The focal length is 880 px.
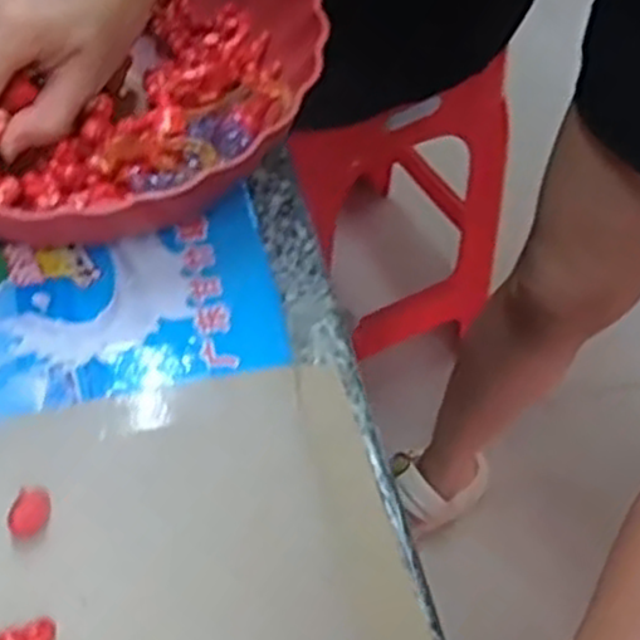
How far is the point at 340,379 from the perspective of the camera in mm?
394

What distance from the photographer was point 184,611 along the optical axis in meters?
0.316

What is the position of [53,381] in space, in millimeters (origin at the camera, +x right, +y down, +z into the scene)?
(-117, 27, 375)

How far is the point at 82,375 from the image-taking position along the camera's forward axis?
14.87 inches

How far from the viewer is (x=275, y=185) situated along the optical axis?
46.7 centimetres

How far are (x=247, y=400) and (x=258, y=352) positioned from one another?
2.8 centimetres

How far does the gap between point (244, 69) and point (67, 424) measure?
0.736ft

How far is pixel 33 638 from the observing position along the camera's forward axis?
29.6cm

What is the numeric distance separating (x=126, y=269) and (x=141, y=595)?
16.1cm

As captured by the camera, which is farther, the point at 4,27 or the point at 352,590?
the point at 4,27

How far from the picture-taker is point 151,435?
361mm

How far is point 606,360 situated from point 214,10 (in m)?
0.852

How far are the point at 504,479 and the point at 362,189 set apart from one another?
0.562m

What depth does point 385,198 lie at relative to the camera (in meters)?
1.448

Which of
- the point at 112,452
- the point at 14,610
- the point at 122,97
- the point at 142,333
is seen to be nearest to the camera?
the point at 14,610

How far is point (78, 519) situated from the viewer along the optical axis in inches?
13.19

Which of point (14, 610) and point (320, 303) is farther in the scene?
point (320, 303)

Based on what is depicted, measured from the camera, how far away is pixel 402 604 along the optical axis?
0.332 metres

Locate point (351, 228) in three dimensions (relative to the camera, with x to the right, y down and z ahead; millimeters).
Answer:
(46, -143, 1442)

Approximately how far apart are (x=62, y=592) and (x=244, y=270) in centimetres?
17.6

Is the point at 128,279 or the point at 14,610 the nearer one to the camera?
the point at 14,610

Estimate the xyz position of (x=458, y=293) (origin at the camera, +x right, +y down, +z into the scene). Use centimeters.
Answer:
(17.7, -3.1, 119.4)

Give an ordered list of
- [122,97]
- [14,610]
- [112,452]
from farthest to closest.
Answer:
[122,97] → [112,452] → [14,610]
